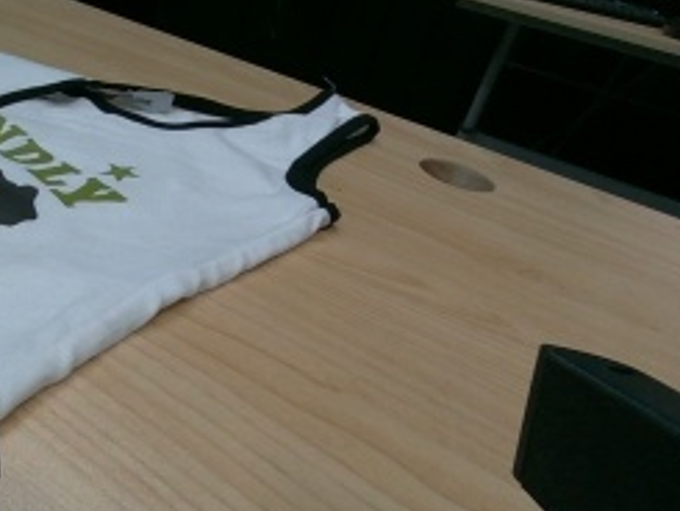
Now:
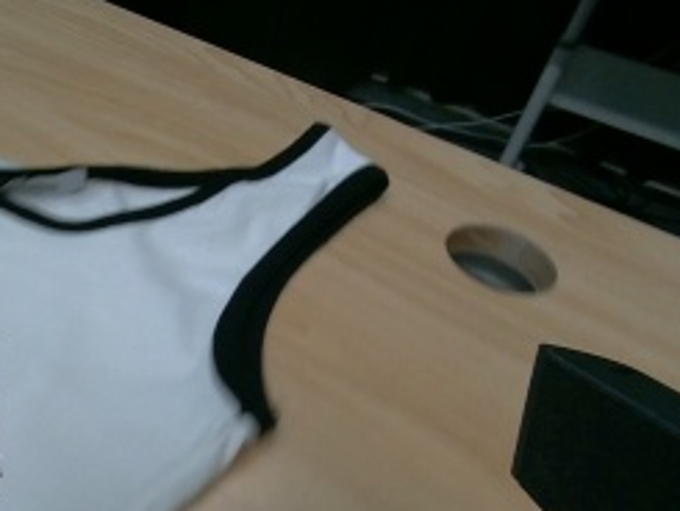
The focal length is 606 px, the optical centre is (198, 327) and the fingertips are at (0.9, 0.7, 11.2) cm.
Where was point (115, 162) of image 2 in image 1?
[191, 93]
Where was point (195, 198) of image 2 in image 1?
[251, 120]
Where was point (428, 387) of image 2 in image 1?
[426, 221]
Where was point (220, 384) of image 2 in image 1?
[302, 193]
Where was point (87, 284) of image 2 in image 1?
[190, 153]
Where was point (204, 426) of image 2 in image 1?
[296, 210]
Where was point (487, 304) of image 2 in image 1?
[453, 193]
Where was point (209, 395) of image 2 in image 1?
[295, 199]
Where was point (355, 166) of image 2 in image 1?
[355, 113]
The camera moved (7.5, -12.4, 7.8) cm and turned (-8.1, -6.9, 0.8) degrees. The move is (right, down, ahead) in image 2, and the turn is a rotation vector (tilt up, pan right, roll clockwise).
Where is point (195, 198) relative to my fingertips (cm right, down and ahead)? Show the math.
Match in image 1: (251, 120)
Lens distortion: small
Without the rotation = (251, 120) rotated by (8.1, 6.9, -0.8) degrees = (328, 12)
Parallax in y = 12 - 198 = -186 px
Pixels from centre = 12 - 327 = -315 px
Depth = (focal length * move down - pixels from centre * move ahead) / parallax = (606 * (-12.4) - (-315) * 7.8) / (-186) = (-7514.4 - (-2457)) / (-186) = -5057.4 / (-186) = 27.2 cm
Right of the camera = (x - centre x) * depth / focal length = (195 - 198) * 27.2 / 606 = -0.1 cm
Down from the camera = (y - centre y) * depth / focal length = (198 - 327) * 27.2 / 606 = -5.8 cm
Offset = (right, down, depth) - fingertips = (-0.1, -5.8, 27.2) - (0.9, 0.7, 11.2) = (-1.0, -6.5, 16.0) cm
Between the fingers? no
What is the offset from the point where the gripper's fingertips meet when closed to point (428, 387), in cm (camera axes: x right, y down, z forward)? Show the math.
Match in image 1: (426, 221)
Lens distortion: small
Without the rotation = (426, 221) rotated by (8.1, 6.9, -0.8) degrees = (522, 117)
Parallax in y = 117 - 387 = -270 px
Pixels from centre = 117 - 327 = -210 px
Depth = (focal length * move down - pixels from centre * move ahead) / parallax = (606 * (-12.4) - (-210) * 7.8) / (-270) = (-7514.4 - (-1638)) / (-270) = -5876.4 / (-270) = 21.8 cm
Right of the camera = (x - centre x) * depth / focal length = (428 - 198) * 21.8 / 606 = 8.3 cm
Down from the camera = (y - centre y) * depth / focal length = (387 - 327) * 21.8 / 606 = 2.2 cm
Offset = (right, down, depth) - fingertips = (8.3, 2.2, 21.8) - (0.9, 0.7, 11.2) = (7.4, 1.5, 10.6) cm
Between the fingers? no
